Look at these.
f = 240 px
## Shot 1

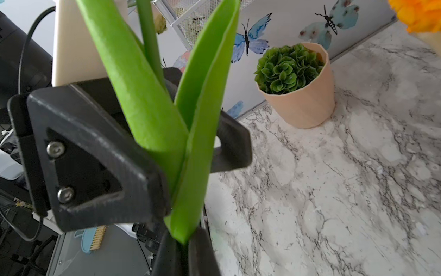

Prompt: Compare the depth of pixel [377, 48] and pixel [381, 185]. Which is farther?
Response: pixel [377, 48]

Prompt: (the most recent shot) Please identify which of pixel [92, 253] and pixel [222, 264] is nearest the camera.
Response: pixel [222, 264]

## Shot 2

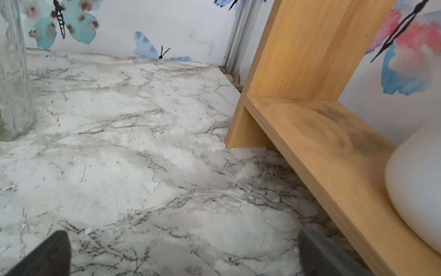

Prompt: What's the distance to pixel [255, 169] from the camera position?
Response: 12.6 in

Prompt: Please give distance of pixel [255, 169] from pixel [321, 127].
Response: 3.5 in

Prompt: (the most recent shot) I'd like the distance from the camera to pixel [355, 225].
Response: 7.3 in

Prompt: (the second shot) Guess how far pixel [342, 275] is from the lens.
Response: 3.4 in

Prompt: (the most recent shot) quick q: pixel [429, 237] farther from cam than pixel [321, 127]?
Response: nope

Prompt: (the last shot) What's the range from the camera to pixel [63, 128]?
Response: 10.2 in

